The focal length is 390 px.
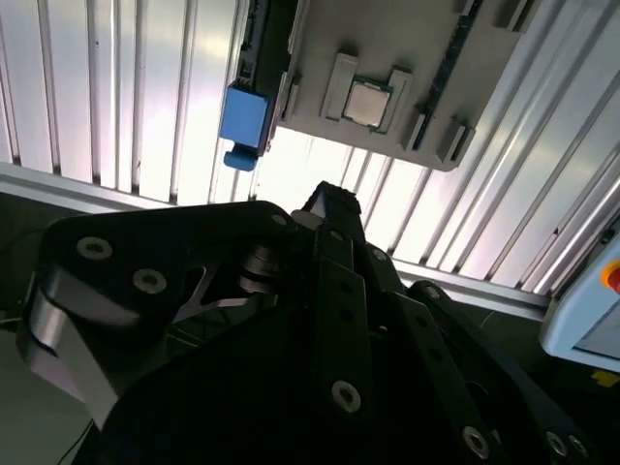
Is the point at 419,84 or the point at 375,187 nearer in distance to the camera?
the point at 419,84

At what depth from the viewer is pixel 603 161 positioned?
1.187ft

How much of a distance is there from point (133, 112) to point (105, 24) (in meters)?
0.074

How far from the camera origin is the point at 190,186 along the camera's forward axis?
395 mm

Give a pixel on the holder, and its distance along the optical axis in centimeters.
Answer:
(485,58), 31.2 centimeters

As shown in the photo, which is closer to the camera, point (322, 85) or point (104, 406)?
point (104, 406)

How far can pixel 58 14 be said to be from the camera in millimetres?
316

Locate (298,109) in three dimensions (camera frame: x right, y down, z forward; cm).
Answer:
(-0.8, -10.7, 33.9)

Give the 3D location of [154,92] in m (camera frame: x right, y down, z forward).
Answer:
(-0.140, -0.126, 0.347)

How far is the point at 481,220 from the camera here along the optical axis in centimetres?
40.1

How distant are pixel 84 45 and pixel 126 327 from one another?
0.354m

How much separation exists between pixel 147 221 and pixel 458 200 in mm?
359

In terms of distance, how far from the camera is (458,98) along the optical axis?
0.329 m

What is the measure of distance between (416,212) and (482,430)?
0.345 metres

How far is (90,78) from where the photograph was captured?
34.4 centimetres

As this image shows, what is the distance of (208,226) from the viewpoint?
9.5 centimetres

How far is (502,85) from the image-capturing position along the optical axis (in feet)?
1.085
